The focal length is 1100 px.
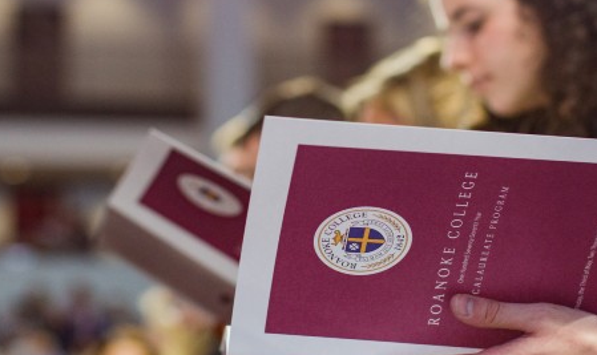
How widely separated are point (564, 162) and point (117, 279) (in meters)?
14.4

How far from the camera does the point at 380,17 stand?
18169mm

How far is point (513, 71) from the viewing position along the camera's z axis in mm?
2012

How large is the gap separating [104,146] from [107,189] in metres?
2.61

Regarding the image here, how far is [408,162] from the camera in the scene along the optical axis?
1.21 meters

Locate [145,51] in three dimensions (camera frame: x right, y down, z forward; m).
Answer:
(-2.47, -2.04, 17.93)

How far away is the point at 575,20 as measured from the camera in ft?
6.52

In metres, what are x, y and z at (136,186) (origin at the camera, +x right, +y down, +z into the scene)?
(-0.29, 0.02, 1.99)

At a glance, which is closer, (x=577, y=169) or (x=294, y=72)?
(x=577, y=169)

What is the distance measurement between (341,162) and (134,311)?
13.9m

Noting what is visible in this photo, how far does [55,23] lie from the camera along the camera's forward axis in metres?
17.8

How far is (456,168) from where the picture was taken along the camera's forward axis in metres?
1.21

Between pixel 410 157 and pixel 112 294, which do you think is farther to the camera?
pixel 112 294

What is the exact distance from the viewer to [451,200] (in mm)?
1225

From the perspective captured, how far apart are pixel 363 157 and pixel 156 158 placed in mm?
752

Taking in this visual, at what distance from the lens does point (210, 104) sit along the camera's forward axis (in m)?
13.9

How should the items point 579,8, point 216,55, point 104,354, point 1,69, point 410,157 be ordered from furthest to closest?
point 1,69 → point 216,55 → point 104,354 → point 579,8 → point 410,157

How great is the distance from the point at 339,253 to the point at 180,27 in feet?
57.0

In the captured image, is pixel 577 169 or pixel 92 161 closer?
pixel 577 169

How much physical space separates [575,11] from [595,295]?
84cm

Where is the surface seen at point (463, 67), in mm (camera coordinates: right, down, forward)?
(308, -206, 2043)

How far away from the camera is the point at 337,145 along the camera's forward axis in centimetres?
120

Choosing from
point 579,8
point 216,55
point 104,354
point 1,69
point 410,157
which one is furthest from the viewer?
point 1,69
